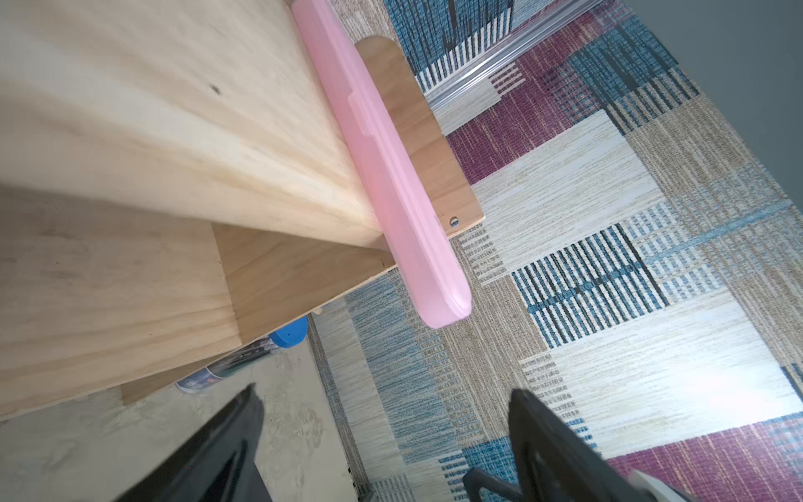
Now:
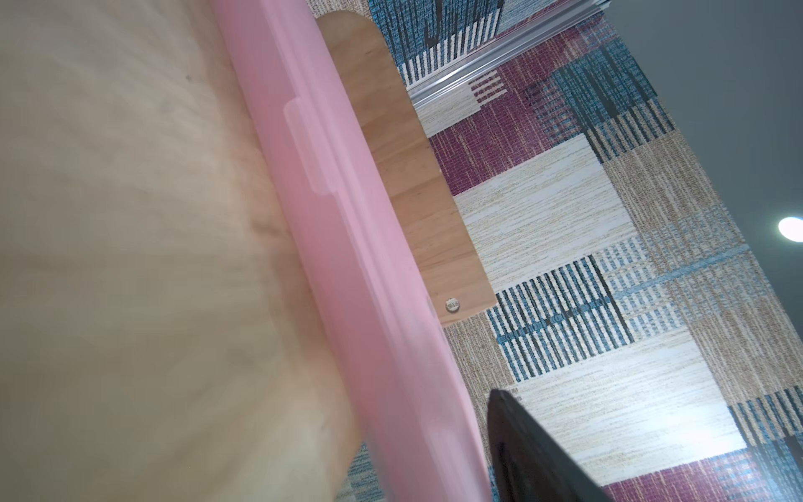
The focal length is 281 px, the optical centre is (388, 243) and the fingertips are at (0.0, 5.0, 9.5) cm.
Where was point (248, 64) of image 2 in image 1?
[324, 72]
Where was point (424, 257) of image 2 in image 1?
[431, 192]
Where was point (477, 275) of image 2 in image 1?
[468, 201]
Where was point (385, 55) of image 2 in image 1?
[400, 61]
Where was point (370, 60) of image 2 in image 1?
[390, 65]
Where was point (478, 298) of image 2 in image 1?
[472, 216]
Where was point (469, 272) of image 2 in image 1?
[463, 197]
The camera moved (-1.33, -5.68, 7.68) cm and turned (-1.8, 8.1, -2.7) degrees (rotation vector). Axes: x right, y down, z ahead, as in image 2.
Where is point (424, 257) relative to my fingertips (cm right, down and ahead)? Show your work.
Same point in image 1: (431, 192)
Lens distortion: small
Without the rotation = (431, 192) rotated by (1.8, -8.1, 2.7) degrees = (394, 185)
Parallax in y = 185 − 257 = -72 px
Pixels from centre = 185 − 243 = -58 px
Depth = (focal length × move down − pixels from centre × move ahead) / parallax = (281 × (-5.68) − (-58) × 7.68) / (-72) = (-1596.08 − (-445.44)) / (-72) = -1150.64 / (-72) = 16.0 cm
Right of the camera = (x − centre x) × depth / focal length = (424 − 388) × 16.0 / 281 = 2.0 cm
Down from the camera = (y − centre y) × depth / focal length = (257 − 243) × 16.0 / 281 = 0.8 cm
From the fingertips = (right, down, depth) − fingertips = (2.0, 0.8, 16.0) − (0.0, 5.0, 9.5) = (2.0, -4.2, 6.5) cm
If I closed now, would that point be between the fingertips? no
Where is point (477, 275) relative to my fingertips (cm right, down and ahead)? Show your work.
Same point in image 1: (468, 201)
Lens distortion: small
Without the rotation = (468, 201) rotated by (1.8, -8.1, 2.7) degrees = (429, 196)
Parallax in y = 196 − 275 = -79 px
Pixels from centre = 196 − 243 = -47 px
Depth = (focal length × move down − pixels from centre × move ahead) / parallax = (281 × (-5.68) − (-47) × 7.68) / (-79) = (-1596.08 − (-360.96)) / (-79) = -1235.12 / (-79) = 15.6 cm
Right of the camera = (x − centre x) × depth / focal length = (477 − 388) × 15.6 / 281 = 4.9 cm
Down from the camera = (y − centre y) × depth / focal length = (275 − 243) × 15.6 / 281 = 1.8 cm
From the fingertips = (right, down, depth) − fingertips = (4.9, 1.8, 15.6) − (0.0, 5.0, 9.5) = (4.9, -3.2, 6.1) cm
If I closed now, would that point be between the fingertips? no
